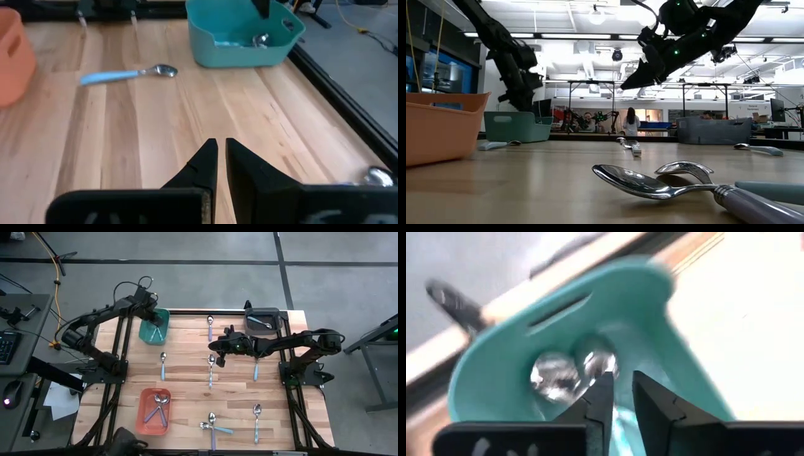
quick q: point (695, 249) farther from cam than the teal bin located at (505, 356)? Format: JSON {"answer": true}
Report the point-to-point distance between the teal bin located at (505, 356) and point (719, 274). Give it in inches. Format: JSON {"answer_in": 8.6}
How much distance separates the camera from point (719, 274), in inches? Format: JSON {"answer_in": 8.3}
